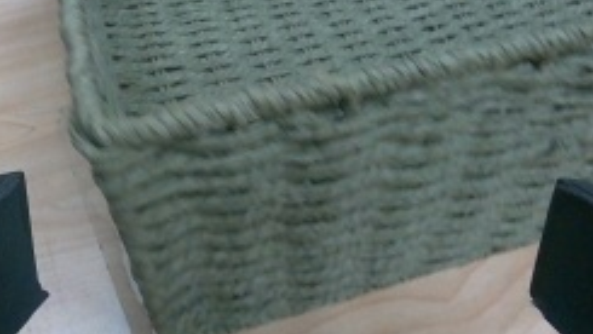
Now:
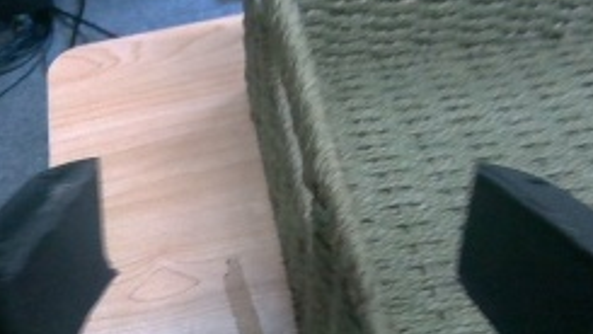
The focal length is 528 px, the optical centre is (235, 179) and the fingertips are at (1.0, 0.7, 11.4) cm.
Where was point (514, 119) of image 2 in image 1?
out of view
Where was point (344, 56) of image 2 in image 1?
out of view
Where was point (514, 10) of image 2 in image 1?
out of view
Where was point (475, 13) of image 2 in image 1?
out of view
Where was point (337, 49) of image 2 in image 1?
out of view
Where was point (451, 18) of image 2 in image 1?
out of view
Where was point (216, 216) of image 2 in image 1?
[51, 78]
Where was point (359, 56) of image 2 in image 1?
out of view
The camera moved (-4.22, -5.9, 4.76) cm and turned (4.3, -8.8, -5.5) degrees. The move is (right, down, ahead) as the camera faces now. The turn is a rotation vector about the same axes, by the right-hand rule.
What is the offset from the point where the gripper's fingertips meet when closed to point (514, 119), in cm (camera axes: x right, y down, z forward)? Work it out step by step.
Match in image 1: out of view, so can't triangulate
Depth ≈ 28.0 cm
Right of the camera = (x - centre x) · depth / focal length = (514 - 235) · 28.0 / 528 = 14.8 cm
Down from the camera = (y - centre y) · depth / focal length = (119 - 179) · 28.0 / 528 = -3.2 cm
From the fingertips = (right, down, depth) - fingertips = (14.8, -3.2, 28.0) - (1.0, 0.7, 11.4) = (13.8, -3.9, 16.6) cm
If I closed now, would that point be between the fingertips? no
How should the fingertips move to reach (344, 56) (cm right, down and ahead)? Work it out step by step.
Match in image 1: out of view, so can't triangulate
Depth ≈ 31.2 cm
Right of the camera = (x - centre x) · depth / focal length = (344 - 235) · 31.2 / 528 = 6.4 cm
Down from the camera = (y - centre y) · depth / focal length = (56 - 179) · 31.2 / 528 = -7.3 cm
From the fingertips = (right, down, depth) - fingertips = (6.4, -7.3, 31.2) - (1.0, 0.7, 11.4) = (5.4, -8.0, 19.8) cm
If I closed now, would that point be between the fingertips? no
